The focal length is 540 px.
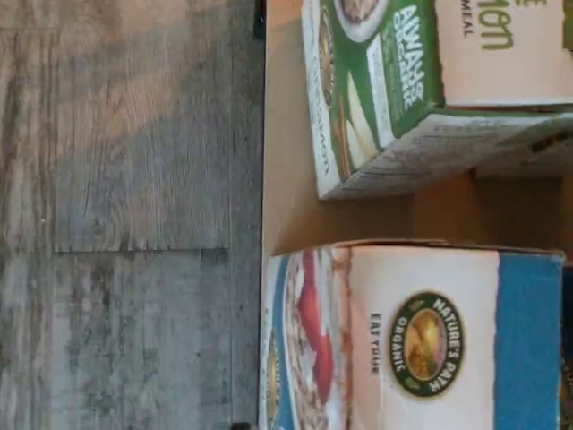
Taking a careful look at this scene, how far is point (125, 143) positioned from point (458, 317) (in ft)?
1.116

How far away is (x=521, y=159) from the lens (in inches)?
11.80

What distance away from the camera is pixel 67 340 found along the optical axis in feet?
1.338

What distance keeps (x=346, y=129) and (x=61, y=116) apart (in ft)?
0.901

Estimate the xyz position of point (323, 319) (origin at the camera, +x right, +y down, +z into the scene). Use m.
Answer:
(0.009, 0.030, 0.169)

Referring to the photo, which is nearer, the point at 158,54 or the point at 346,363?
the point at 346,363

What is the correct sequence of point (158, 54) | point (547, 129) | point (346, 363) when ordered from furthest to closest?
point (158, 54), point (547, 129), point (346, 363)

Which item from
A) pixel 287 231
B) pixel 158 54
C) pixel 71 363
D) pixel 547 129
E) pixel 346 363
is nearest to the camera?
pixel 346 363

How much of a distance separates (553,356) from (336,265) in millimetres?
65

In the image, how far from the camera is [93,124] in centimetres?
42.6

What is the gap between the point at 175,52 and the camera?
437mm

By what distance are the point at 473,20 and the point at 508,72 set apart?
0.018 metres

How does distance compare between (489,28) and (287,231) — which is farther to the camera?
(287,231)

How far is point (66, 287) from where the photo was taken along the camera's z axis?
1.350 feet

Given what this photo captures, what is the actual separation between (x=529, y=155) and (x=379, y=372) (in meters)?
0.191

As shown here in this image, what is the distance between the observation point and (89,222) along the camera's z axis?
1.370 ft

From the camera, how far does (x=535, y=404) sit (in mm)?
150

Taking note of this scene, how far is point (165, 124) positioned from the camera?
43.0cm

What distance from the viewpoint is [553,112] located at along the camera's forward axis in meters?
0.160

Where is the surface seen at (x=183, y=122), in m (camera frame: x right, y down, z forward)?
(-0.088, -0.082, 0.431)

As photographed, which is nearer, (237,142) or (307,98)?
(307,98)

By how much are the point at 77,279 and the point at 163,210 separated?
0.268 feet

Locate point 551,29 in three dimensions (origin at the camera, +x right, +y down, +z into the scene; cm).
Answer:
(7.5, -5.7, 15.8)
